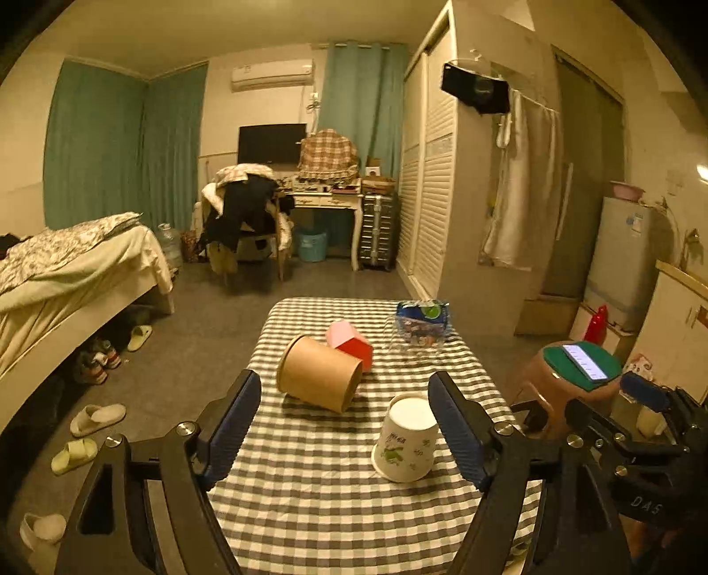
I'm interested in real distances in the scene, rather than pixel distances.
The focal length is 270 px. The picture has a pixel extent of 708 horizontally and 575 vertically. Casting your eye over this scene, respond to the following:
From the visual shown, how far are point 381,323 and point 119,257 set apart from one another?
1232mm

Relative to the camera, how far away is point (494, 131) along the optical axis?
103.9 cm

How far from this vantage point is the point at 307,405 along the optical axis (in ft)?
1.12

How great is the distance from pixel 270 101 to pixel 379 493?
3189 millimetres

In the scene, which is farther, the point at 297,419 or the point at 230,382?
the point at 230,382

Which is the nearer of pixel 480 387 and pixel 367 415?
pixel 367 415

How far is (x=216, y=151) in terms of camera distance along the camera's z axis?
2.47 meters

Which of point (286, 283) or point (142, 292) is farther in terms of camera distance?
point (286, 283)

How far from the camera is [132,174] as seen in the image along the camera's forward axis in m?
2.35

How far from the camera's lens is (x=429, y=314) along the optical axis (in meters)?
0.50

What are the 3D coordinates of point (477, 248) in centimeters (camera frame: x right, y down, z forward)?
(69.6, -28.6, 129.2)

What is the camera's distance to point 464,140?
42.03 inches

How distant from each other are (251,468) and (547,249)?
173.6cm

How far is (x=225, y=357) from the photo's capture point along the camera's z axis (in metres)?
1.23

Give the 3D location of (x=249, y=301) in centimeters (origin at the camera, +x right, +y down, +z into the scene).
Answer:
(-65.4, -0.7, 179.6)

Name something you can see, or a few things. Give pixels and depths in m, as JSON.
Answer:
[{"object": "checked tablecloth", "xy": [309, 486], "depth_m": 0.230}, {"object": "white paper cup", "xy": [406, 440], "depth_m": 0.222}, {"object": "brown paper tub", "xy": [319, 374], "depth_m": 0.310}]

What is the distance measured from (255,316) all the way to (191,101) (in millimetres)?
2866

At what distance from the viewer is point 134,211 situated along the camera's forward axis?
2543 mm
